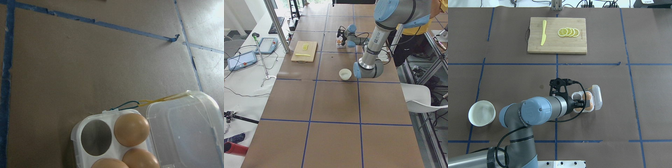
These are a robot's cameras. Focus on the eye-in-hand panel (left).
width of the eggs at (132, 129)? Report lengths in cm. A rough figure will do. Something like 5 cm.
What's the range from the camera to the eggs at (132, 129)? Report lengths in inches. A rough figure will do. Close to 8 in.
